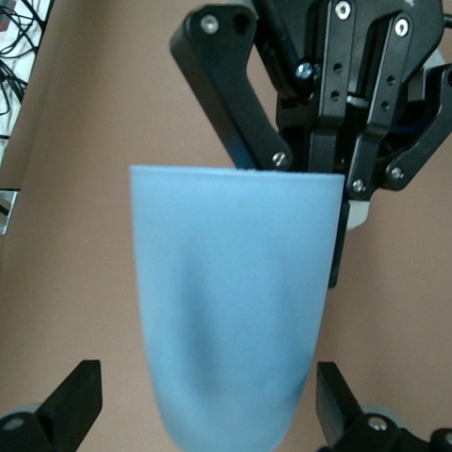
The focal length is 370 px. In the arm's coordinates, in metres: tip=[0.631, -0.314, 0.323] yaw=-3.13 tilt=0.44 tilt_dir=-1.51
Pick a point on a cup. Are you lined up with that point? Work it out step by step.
Cup: pixel (231, 311)
Spot straight below the gripper: (210, 368)
Offset right in the image ≈ 0.010 m
Offset up in the image ≈ 0.020 m
Image right, in the arm's axes = (cos(yaw), sin(yaw)) = (cos(-3.13), sin(-3.13)) = (-1.000, -0.012)
Image up, in the arm's axes = (-sin(yaw), cos(yaw)) = (0.012, -1.000)
Move = offset right * image right + offset up * image up = 0.010 * (-1.000, -0.012) + 0.020 * (0.012, -1.000) = (-0.010, -0.020) m
Target = tip + move = (0.631, -0.314) + (-0.010, -0.020) = (0.621, -0.334) m
Distance to move = sqrt((-0.010)^2 + (-0.020)^2) = 0.022 m
Lined up (within 0.02 m)? 0.022 >= 0.02, so no
